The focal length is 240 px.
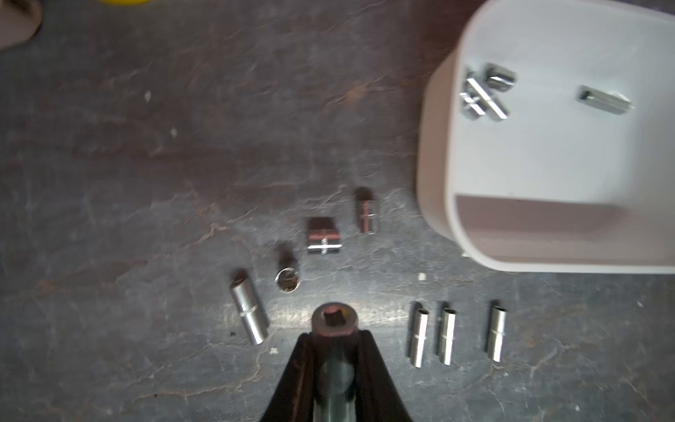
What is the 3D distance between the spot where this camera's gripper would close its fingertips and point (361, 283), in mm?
118

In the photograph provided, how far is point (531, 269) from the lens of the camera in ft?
0.51

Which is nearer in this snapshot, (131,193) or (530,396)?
(131,193)

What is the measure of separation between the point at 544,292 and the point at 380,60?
265mm

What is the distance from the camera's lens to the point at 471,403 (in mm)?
237

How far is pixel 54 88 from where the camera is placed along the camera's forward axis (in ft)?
0.54

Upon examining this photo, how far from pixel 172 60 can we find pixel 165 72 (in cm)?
1.0

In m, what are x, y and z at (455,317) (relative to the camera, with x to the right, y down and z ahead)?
(0.109, 0.091, 0.215)

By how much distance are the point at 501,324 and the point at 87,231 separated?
35.5 cm

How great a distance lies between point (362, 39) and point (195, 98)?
139mm

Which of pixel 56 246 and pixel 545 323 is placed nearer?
pixel 56 246

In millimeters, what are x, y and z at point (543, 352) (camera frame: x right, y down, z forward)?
(217, 139, 246)

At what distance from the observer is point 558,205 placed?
0.754 feet

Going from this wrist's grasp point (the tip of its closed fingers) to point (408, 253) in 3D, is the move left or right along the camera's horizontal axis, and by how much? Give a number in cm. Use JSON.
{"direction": "right", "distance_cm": 6.6}

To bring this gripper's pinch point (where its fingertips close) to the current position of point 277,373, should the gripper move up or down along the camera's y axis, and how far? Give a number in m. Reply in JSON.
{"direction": "down", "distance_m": 0.082}

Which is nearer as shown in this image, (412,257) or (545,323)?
(412,257)

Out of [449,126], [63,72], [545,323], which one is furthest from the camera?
[545,323]

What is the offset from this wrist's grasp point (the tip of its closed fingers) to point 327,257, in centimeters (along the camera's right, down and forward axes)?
(-0.6, -1.1, 10.8)

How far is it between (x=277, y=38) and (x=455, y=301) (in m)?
0.26

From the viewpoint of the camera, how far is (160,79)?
175 mm

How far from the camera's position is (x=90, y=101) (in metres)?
0.17

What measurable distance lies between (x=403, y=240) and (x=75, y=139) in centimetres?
26.3

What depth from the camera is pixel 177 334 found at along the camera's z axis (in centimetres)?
19.0

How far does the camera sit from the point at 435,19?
0.660 ft

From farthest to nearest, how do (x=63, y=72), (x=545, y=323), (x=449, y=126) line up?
(x=545, y=323)
(x=63, y=72)
(x=449, y=126)

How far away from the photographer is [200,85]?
0.588 feet

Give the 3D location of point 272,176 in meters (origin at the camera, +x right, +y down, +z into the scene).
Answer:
(-0.051, -0.025, 0.192)
